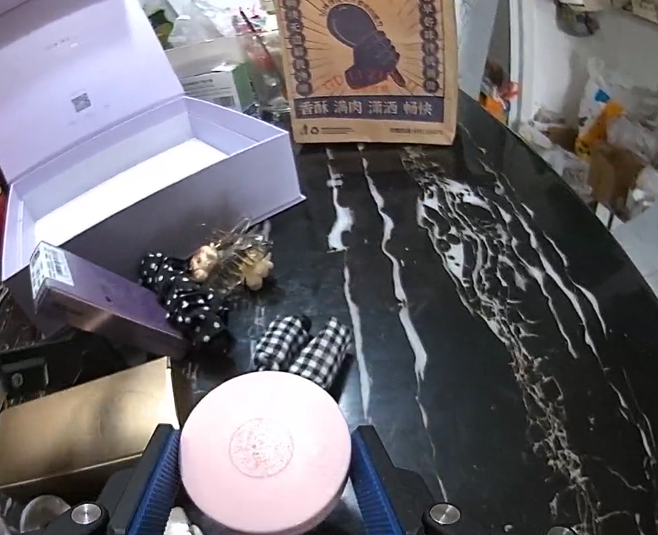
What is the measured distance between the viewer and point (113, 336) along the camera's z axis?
0.173 m

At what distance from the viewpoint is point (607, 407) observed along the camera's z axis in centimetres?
16.3

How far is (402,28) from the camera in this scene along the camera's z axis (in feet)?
1.008

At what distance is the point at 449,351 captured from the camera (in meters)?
0.199

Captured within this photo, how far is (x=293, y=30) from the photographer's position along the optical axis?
31.8 cm

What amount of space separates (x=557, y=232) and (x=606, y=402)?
137mm

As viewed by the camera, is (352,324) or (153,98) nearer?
(352,324)

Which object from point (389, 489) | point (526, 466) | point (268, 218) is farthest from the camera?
point (268, 218)

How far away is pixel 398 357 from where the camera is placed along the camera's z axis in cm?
20.0

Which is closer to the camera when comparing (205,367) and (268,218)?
(205,367)

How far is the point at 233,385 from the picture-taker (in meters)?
0.117

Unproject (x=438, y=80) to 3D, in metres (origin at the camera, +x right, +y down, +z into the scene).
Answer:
(0.101, -0.167, 0.330)

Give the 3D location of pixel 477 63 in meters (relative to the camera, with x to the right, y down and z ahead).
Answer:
(0.258, -0.347, 0.599)

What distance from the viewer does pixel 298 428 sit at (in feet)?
0.350

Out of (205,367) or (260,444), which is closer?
(260,444)

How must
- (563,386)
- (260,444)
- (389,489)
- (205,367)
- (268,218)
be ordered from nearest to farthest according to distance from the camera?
(389,489)
(260,444)
(563,386)
(205,367)
(268,218)

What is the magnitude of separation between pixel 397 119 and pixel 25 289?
1.091ft

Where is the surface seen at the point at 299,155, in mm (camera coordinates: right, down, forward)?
(-26, -108, 382)

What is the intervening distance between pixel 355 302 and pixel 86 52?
1.352 feet

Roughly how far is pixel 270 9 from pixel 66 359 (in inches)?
21.37

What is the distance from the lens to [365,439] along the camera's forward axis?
10.3cm

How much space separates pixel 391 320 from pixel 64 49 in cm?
45.1

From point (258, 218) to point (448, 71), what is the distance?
214 mm
